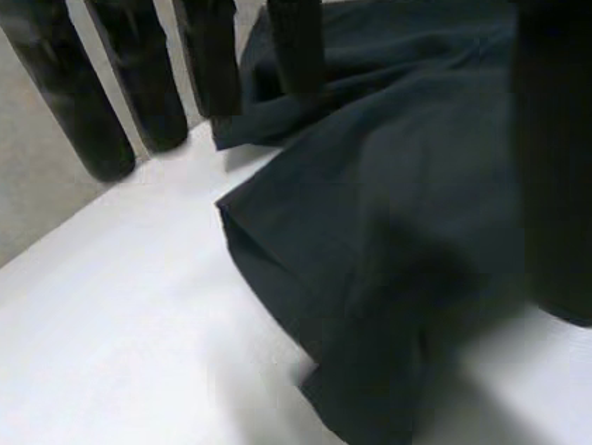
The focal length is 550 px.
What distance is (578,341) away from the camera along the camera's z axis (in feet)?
0.680

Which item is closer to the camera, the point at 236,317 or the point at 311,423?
the point at 311,423

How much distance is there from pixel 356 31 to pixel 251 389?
0.346m

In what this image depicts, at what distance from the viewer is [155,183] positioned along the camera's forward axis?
0.646m

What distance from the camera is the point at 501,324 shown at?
0.750 ft

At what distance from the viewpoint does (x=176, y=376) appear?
312 mm

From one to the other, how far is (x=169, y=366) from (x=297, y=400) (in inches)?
4.14

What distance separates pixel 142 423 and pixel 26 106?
52.0 cm

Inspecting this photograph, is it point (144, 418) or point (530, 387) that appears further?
point (144, 418)

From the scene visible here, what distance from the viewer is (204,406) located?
0.918 ft

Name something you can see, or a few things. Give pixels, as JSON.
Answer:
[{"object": "shorts", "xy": [412, 224]}]

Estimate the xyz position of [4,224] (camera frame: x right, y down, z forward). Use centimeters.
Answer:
(-37.5, 0.3, 71.1)

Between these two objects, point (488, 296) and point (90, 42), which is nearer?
point (488, 296)

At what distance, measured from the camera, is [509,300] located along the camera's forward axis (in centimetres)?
23.7

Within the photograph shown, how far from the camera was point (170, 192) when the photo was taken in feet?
1.922

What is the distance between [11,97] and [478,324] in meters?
0.635

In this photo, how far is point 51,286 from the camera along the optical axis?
54.9 centimetres

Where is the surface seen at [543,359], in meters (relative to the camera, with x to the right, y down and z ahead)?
(0.095, 0.053, 0.208)
